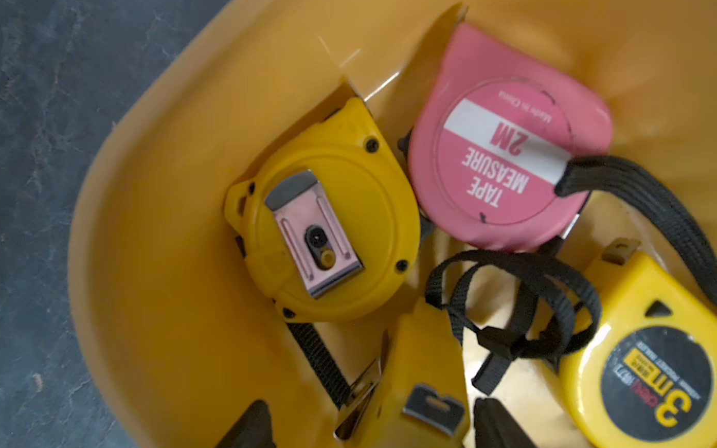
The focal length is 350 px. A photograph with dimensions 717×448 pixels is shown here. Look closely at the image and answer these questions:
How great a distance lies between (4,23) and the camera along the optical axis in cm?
14.4

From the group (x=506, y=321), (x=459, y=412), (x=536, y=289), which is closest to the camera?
(x=459, y=412)

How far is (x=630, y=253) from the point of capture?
0.11 metres

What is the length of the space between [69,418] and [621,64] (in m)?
0.26

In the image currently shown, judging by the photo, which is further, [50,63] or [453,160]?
[50,63]

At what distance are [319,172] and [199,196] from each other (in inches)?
1.40

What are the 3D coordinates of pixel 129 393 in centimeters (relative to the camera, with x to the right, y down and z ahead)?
(-5.5, 3.8, 8.4)

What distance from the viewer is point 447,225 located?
113 mm

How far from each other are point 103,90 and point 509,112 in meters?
0.15

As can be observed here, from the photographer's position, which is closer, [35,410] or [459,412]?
[459,412]

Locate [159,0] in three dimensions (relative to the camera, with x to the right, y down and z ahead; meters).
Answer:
(-0.076, -0.080, 0.136)

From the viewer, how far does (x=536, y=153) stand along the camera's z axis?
10.5 centimetres

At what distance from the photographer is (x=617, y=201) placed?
12.4 cm

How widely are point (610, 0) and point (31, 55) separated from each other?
8.14 inches

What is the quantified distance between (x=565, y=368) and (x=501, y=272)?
0.118 ft

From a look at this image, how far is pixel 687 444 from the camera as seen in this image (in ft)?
0.35

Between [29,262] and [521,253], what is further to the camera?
[29,262]

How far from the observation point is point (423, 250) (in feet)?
0.44

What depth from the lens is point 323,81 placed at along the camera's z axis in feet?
0.33

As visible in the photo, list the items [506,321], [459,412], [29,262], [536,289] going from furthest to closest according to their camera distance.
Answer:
[29,262], [506,321], [536,289], [459,412]

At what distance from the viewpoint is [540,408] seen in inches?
5.41

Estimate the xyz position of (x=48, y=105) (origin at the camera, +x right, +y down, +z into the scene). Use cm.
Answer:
(-12.8, -4.6, 14.6)

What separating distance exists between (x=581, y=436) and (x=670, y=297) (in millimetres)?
68
